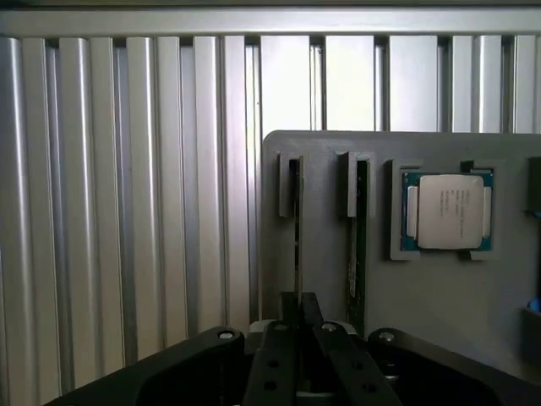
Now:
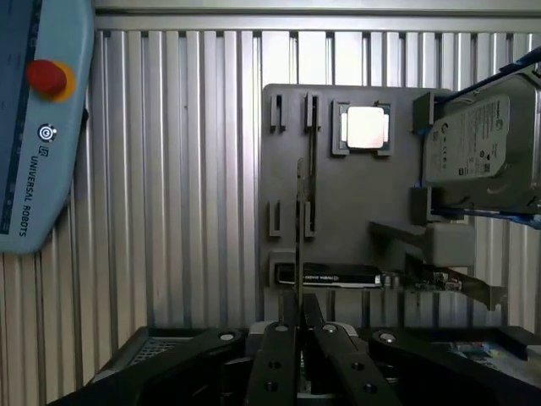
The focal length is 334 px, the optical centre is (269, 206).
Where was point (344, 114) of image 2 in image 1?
[412, 189]
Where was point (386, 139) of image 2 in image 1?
[487, 233]
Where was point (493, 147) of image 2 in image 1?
out of view
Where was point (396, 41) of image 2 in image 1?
[497, 49]
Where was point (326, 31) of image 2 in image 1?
[375, 35]
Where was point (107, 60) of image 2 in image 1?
out of view
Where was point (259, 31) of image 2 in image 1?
[257, 36]
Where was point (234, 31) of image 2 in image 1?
[212, 37]
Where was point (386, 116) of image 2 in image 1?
[487, 189]
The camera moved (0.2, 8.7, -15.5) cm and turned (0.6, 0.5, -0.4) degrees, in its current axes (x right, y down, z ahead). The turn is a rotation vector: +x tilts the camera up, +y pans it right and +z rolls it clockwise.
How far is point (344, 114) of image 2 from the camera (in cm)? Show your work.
Same point in image 1: (412, 189)
Lens distortion: small
With the camera's turn undone = (412, 189) rotated by (-0.6, -0.5, 0.4) degrees = (409, 194)
Disparity in y = 194 − 114 = 80 px
Pixels from centre = 194 − 206 = -12 px
Depth = (focal length × move down − pixels from centre × move ahead) ÷ disparity = (334 × 8.7 − (-12) × (-15.5)) ÷ 80 = (2905.8 − 186) ÷ 80 = 2719.8 ÷ 80 = 34.0 cm
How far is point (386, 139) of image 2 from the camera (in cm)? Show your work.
Same point in image 1: (487, 233)
Lens distortion: small
With the camera's turn undone = (487, 233) rotated by (-0.6, -0.5, 0.4) degrees = (483, 238)
Disparity in y = 238 − 139 = 99 px
Pixels from centre = 238 − 206 = 32 px
Depth = (focal length × move down − pixels from centre × move ahead) ÷ disparity = (334 × 8.7 − 32 × (-15.5)) ÷ 99 = (2905.8 − (-496)) ÷ 99 = 3401.8 ÷ 99 = 34.4 cm
